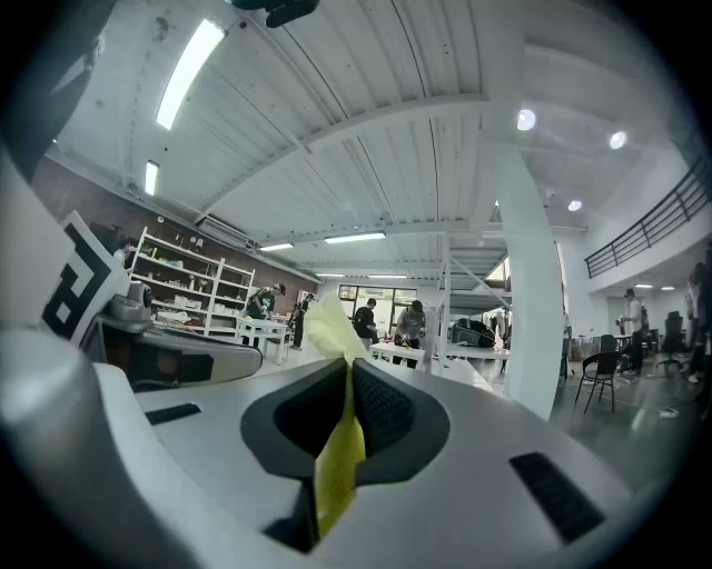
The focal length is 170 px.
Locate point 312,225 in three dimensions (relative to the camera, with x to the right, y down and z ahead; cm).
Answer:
(-88.6, -114.9, 346.1)

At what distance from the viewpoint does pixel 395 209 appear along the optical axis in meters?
2.622

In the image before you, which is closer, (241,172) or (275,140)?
(275,140)

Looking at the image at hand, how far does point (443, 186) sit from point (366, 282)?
12.679 ft

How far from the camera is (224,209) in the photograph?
299.8 cm

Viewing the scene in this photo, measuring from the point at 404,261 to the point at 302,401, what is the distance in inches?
194.12

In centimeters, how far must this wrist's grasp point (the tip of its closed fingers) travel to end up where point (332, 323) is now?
2.4

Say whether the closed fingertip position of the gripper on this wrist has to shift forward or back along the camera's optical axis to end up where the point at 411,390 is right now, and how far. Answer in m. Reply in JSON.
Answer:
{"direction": "back", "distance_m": 0.038}

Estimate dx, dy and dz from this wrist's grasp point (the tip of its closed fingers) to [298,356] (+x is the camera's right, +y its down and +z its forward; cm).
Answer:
(-128.8, 179.8, 356.1)

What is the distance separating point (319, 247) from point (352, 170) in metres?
2.727

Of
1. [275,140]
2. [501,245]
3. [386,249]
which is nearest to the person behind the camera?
[501,245]

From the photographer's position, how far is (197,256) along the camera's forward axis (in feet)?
10.238

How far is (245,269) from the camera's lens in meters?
4.645

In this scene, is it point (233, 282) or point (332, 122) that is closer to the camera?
point (332, 122)

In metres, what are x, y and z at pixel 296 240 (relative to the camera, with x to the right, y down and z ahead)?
(-1.401, -0.933, 3.967)

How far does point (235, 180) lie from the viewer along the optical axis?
2206 millimetres

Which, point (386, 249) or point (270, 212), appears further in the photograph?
point (386, 249)

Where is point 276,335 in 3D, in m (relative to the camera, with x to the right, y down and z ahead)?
(-1.515, 1.121, 3.047)

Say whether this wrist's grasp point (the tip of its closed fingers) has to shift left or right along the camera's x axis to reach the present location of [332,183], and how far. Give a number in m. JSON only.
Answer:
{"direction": "left", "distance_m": 0.303}

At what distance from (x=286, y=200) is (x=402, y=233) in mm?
2170

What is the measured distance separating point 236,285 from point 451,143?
17.872 ft

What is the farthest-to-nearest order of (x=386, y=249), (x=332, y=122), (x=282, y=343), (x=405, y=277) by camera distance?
(x=405, y=277) → (x=386, y=249) → (x=282, y=343) → (x=332, y=122)

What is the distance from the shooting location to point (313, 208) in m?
2.874

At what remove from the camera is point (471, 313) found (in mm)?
1815

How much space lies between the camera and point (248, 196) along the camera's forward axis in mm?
2595

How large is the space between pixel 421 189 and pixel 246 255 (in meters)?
5.046

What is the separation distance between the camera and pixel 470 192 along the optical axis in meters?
1.924
